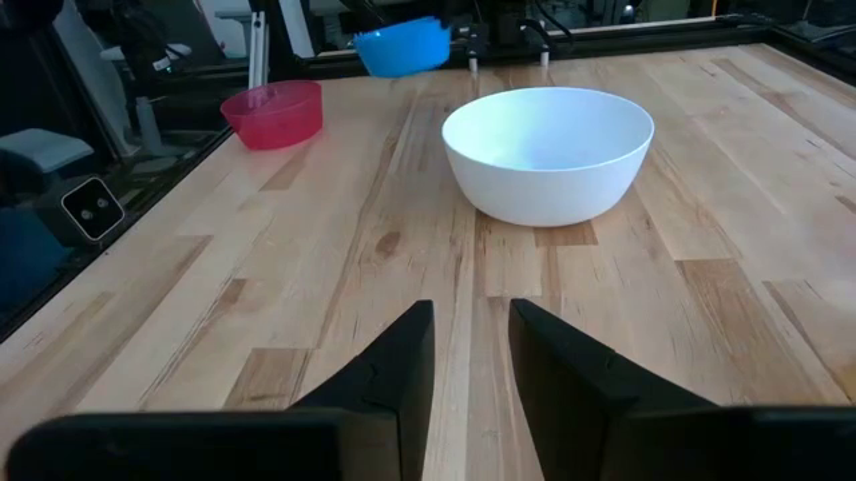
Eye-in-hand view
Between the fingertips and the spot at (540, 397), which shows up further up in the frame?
the fingertips

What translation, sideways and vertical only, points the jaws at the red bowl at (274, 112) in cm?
18.8 centimetres left / 2.0 centimetres up

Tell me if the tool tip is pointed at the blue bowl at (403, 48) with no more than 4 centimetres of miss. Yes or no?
no

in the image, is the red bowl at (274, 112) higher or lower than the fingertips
higher

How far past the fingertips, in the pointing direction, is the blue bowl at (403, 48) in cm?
41.0 centimetres

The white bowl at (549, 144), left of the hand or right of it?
right

